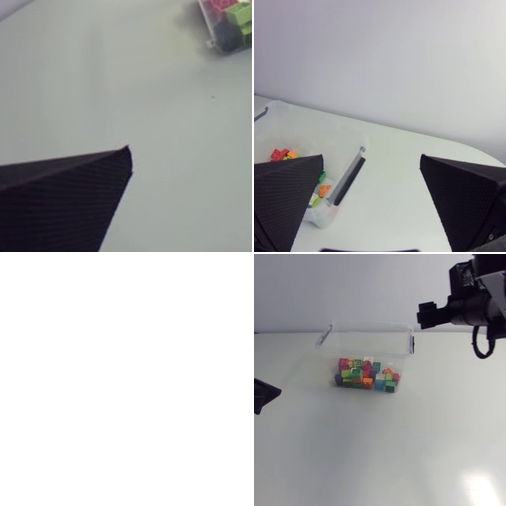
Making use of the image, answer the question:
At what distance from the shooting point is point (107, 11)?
528 millimetres

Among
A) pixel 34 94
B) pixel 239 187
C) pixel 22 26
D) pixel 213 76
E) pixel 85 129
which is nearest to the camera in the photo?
pixel 239 187

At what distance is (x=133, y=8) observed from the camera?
1.649 ft

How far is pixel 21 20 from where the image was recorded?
64.6 centimetres

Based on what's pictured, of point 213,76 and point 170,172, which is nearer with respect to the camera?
point 170,172

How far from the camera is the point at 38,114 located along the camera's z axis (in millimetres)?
477

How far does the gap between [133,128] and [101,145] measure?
0.051m

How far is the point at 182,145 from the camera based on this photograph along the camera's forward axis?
35.2 centimetres

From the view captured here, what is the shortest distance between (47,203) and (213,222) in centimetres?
26.8

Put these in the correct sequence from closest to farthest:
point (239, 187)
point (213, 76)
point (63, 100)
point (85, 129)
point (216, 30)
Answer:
1. point (239, 187)
2. point (216, 30)
3. point (213, 76)
4. point (85, 129)
5. point (63, 100)

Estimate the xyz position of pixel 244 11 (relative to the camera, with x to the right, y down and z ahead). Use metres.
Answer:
(0.136, -0.136, 0.308)

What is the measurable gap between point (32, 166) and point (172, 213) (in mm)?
271

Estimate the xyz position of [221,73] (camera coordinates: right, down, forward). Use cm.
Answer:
(12.5, -6.9, 37.2)

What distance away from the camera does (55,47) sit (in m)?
0.537

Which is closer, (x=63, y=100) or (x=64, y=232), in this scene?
(x=64, y=232)

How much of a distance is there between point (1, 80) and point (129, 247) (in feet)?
1.355

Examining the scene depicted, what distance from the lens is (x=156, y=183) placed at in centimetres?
34.6

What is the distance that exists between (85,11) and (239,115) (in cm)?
37.9

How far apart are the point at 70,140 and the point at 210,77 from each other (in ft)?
0.708

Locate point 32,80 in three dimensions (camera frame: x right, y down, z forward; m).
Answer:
(-0.176, -0.075, 0.522)

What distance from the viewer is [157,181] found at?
1.135 feet

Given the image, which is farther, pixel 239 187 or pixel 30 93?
pixel 30 93

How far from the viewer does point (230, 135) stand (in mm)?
331
